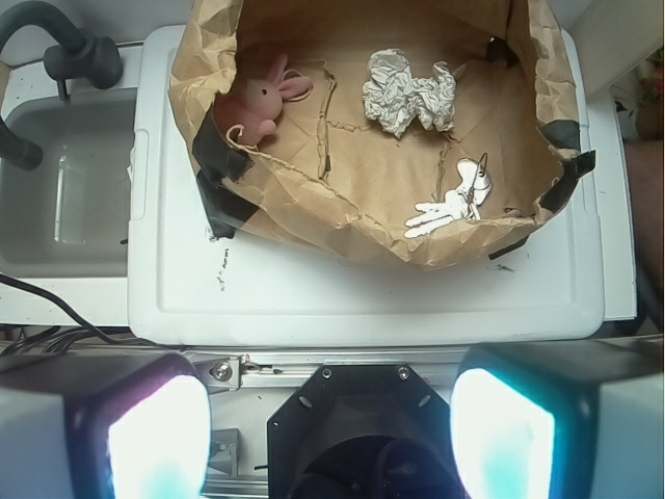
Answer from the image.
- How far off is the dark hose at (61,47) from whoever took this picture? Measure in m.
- Roughly 0.273 m.
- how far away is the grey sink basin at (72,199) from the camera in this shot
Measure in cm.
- Roughly 32.3 cm.
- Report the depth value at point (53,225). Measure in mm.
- Roughly 320 mm.
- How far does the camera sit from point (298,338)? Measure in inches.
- Roughly 11.3 in.
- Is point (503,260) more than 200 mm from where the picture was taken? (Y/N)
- Y.
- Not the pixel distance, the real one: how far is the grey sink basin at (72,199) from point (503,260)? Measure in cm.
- Roughly 40.5 cm.
